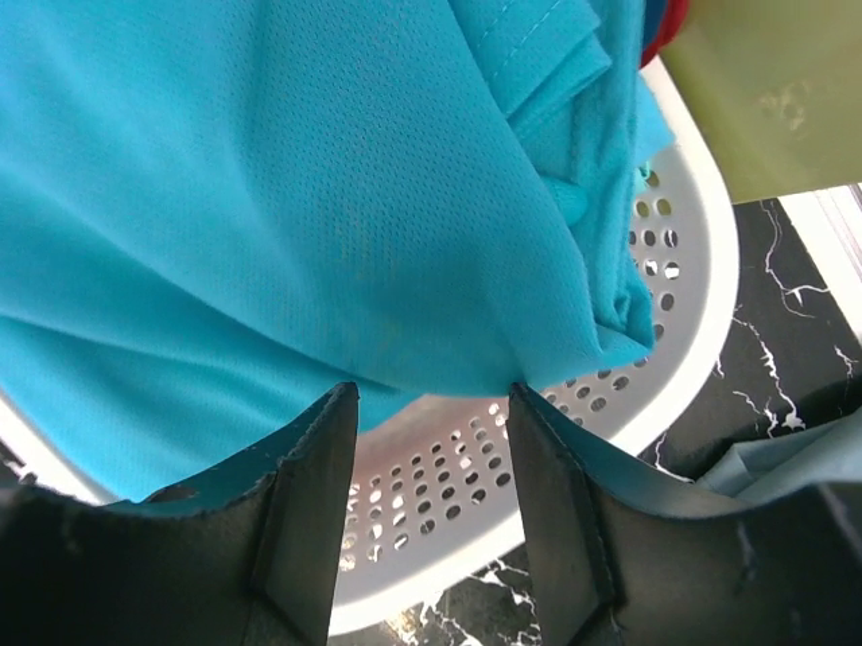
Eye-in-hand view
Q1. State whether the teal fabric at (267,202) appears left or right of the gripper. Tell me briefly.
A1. Horizontally, the teal fabric at (267,202) is offset from the gripper to the left.

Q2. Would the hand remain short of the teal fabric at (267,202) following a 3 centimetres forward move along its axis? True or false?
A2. False

